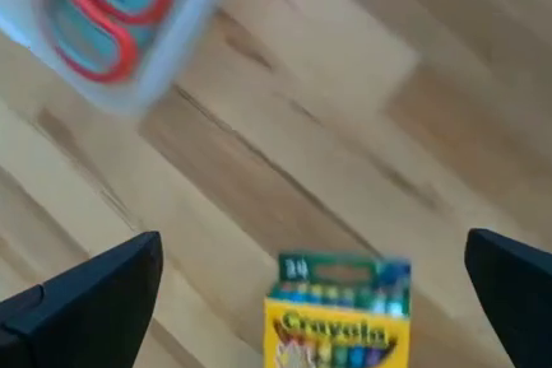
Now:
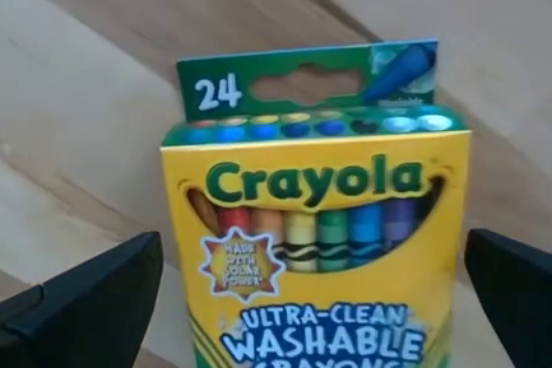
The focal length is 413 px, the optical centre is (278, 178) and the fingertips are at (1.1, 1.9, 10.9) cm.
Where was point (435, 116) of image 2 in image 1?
[397, 305]
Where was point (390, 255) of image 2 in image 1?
out of view
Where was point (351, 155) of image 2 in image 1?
[351, 318]
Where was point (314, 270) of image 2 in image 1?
out of view
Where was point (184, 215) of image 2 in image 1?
[270, 332]
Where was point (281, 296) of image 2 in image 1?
out of view
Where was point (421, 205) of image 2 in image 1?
[383, 350]
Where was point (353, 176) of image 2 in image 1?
[351, 329]
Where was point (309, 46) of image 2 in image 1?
[346, 251]
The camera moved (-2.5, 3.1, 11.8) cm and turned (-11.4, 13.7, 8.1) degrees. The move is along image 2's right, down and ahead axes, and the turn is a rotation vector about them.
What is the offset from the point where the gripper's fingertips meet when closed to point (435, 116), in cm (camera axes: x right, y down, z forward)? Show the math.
Same point in image 1: (397, 305)
Lens distortion: small
Corrected for the turn = (397, 305) rotated by (11.4, -13.7, -8.1) degrees = (302, 206)
Parallax in x = 302 - 435 = -133 px
Pixels from centre = 302 - 278 = 24 px
Depth = (focal length * move right - pixels from centre * move ahead) / parallax = (413 * (-2.5) - 24 * 11.8) / (-133) = (-1032.5 - 283.2) / (-133) = -1315.7 / (-133) = 9.9 cm
Right of the camera = (x - centre x) * depth / focal length = (435 - 278) * 9.9 / 413 = 3.8 cm
Down from the camera = (y - centre y) * depth / focal length = (116 - 178) * 9.9 / 413 = -1.5 cm
Offset = (right, down, depth) - fingertips = (3.8, -1.5, 9.9) - (1.1, 1.9, 10.9) = (2.7, -3.4, -1.0) cm
Between the fingers? no
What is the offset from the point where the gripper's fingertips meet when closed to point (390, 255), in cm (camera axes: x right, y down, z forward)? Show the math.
Same point in image 1: out of view, so can't triangulate
Depth by eye: about 10.1 cm
Right of the camera = (x - centre x) * depth / focal length = (390 - 278) * 10.1 / 413 = 2.7 cm
Down from the camera = (y - centre y) * depth / focal length = (255 - 178) * 10.1 / 413 = 1.9 cm
Offset = (right, down, depth) - fingertips = (2.7, 1.9, 10.1) - (1.1, 1.9, 10.9) = (1.6, 0.0, -0.8) cm
Between the fingers? yes
